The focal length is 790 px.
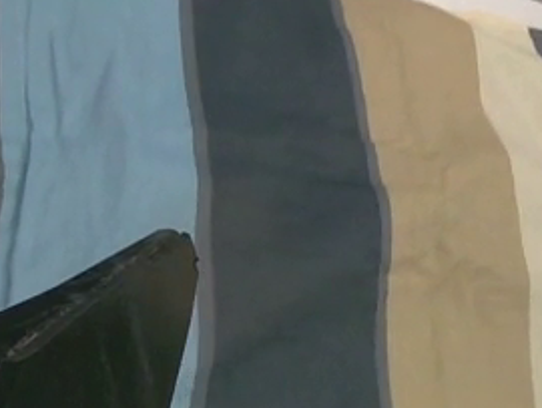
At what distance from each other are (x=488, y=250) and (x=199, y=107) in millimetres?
215

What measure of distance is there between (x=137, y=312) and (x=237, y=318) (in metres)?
0.30

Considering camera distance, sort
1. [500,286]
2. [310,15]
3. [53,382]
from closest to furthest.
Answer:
[53,382] < [500,286] < [310,15]

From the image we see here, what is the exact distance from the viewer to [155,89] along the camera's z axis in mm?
475

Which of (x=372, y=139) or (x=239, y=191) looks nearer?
(x=239, y=191)

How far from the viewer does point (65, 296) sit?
114 mm

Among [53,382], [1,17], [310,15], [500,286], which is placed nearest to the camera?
[53,382]

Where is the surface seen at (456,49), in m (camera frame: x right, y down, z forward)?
(0.145, -0.121, 0.599)

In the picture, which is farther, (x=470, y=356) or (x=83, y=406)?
(x=470, y=356)

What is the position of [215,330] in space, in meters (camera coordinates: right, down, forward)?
(-0.027, 0.064, 0.419)

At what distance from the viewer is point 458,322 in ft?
1.60

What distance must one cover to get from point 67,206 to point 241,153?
10.5cm

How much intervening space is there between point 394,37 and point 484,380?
0.841 feet

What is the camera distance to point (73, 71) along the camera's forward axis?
1.512 feet

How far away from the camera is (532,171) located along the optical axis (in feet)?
1.90

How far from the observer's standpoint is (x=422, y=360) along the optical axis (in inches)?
18.41

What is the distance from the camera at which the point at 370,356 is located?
45.4cm

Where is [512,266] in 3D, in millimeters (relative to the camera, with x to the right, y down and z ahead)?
(167, 44, 528)

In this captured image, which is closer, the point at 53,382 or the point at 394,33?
the point at 53,382

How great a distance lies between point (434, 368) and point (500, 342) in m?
0.06

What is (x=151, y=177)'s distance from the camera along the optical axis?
1.464ft

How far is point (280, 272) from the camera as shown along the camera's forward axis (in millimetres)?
450

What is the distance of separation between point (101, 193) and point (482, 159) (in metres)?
0.28
